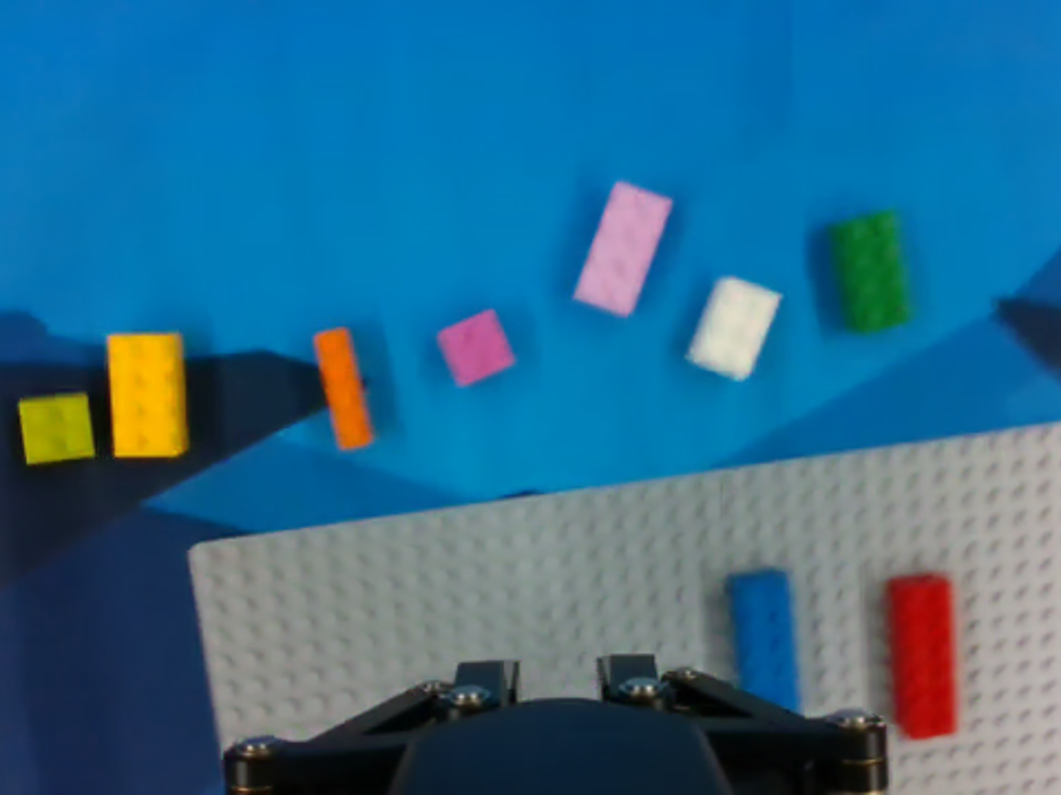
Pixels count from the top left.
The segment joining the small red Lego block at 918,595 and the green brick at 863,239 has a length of 10.5 centimeters.
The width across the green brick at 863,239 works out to 1.8 centimeters.
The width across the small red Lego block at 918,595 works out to 1.8 centimeters.
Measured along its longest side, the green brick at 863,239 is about 3.1 centimeters.
